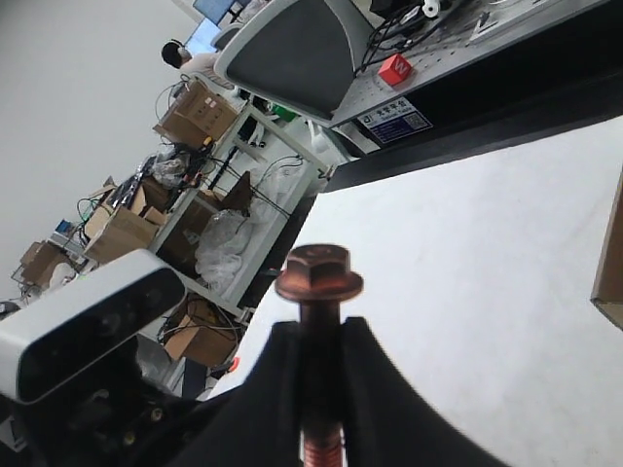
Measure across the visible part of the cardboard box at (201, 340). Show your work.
Real size ≈ 23.6 cm
Endpoints: (193, 360), (214, 309)
Apparent size = √((214 - 193)² + (360 - 309)²) = 55 px
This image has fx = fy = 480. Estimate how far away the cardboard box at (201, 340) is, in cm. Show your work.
Distance = focal length × real size / apparent size = 480 × 23.6 / 55 = 206.0 cm
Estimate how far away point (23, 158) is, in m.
3.20
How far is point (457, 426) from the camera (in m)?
0.36
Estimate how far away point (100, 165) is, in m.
3.35
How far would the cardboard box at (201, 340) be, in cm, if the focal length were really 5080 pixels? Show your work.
Distance = focal length × real size / apparent size = 5080 × 23.6 / 55 = 2179.8 cm
